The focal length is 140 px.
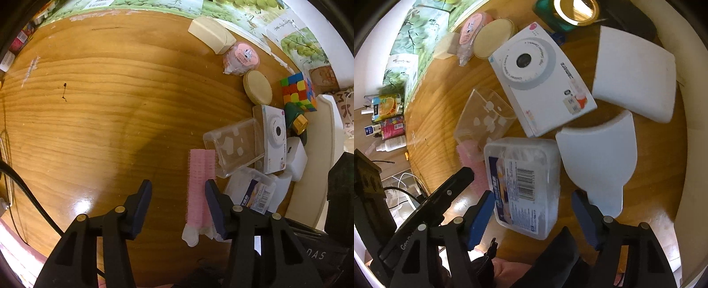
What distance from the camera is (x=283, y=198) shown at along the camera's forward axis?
6.22 inches

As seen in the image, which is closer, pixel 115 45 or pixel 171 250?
pixel 115 45

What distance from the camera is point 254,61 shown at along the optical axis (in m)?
0.142

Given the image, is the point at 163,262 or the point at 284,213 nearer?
the point at 163,262

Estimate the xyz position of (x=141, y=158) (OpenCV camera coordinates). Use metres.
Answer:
(-0.035, 0.011, 0.132)

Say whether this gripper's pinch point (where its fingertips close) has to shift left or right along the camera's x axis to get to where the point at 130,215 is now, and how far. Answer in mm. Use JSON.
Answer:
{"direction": "left", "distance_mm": 28}

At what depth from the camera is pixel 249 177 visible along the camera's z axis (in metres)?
0.126

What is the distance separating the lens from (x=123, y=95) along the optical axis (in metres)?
0.125

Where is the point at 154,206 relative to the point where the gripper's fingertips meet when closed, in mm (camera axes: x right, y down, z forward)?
(-25, 28, 5)

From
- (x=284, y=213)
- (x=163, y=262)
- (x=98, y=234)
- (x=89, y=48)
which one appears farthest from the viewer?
(x=284, y=213)

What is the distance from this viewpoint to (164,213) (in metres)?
0.139

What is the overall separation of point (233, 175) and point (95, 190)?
0.154 m

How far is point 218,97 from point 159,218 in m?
0.156

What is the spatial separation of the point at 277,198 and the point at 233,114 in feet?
0.465

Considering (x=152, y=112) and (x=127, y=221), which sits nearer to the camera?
(x=127, y=221)

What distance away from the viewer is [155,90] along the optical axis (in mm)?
132

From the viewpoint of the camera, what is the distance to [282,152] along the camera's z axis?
0.494 feet

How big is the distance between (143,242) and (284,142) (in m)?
0.234

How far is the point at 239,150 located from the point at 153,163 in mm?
96

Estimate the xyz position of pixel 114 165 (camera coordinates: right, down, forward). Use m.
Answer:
(-0.064, 0.018, 0.125)

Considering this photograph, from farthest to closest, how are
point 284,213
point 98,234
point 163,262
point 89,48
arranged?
point 284,213
point 163,262
point 89,48
point 98,234

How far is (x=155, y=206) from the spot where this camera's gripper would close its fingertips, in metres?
0.037

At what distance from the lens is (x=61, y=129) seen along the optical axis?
109 mm

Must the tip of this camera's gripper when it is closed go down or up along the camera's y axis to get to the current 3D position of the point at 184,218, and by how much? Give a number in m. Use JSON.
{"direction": "down", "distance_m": 0.047}

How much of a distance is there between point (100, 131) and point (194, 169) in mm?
100

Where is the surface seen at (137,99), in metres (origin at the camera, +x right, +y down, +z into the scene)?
(-0.041, -0.049, 0.128)

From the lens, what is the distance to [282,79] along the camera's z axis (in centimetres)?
18.0
